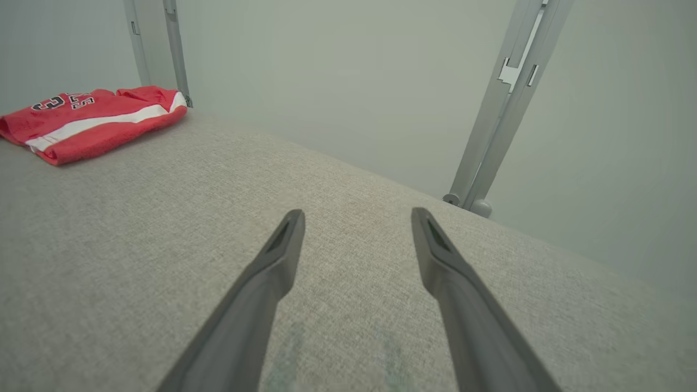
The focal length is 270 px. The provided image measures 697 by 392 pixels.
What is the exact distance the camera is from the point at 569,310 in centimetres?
17.3

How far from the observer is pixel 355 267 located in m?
0.175

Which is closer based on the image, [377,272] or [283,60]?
[377,272]

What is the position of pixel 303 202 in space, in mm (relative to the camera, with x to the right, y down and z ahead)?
(-40, 6, 231)

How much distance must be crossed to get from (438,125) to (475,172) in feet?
0.394

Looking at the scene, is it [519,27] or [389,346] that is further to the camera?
[519,27]

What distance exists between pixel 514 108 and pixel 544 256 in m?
0.330

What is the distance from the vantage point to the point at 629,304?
0.190 metres

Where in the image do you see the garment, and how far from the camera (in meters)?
(92,122), 0.290 meters

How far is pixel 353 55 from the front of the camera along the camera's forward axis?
1.867 ft

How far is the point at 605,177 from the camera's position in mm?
429

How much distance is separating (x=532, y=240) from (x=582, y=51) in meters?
0.332

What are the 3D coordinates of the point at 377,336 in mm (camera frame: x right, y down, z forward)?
(14, 72, 137)

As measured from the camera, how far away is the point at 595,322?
0.548 ft

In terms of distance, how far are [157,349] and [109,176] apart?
0.623 ft

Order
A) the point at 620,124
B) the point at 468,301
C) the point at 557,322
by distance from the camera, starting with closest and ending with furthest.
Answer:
1. the point at 468,301
2. the point at 557,322
3. the point at 620,124

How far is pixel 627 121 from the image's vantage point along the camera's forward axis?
38.8cm

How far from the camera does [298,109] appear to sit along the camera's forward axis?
71.3cm
